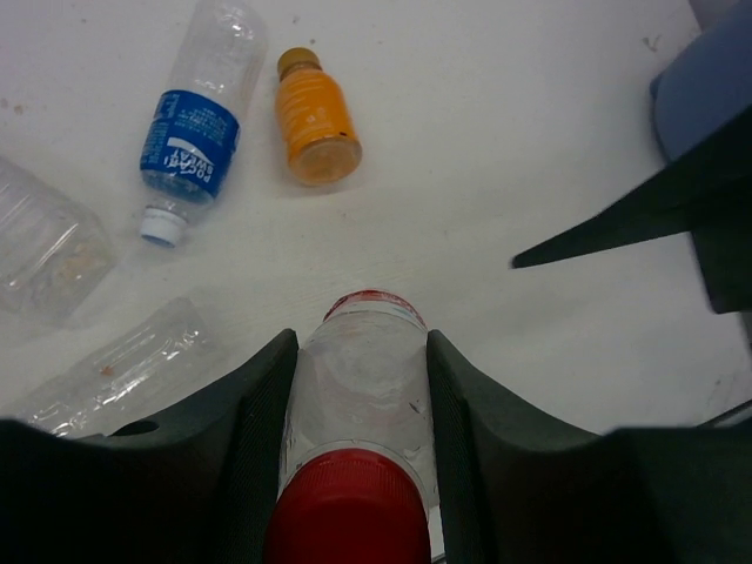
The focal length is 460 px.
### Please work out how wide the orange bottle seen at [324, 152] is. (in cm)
Approximately 5.7 cm.

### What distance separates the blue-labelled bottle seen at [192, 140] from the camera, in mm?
338 mm from the camera.

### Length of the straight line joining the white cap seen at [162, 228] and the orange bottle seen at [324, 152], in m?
Straight line: 0.137 m.

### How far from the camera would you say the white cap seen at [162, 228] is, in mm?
I'd say 338 mm.

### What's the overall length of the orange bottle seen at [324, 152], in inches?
Estimated 4.8 in.

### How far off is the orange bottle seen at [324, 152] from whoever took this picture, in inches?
Looks like 14.5 in.

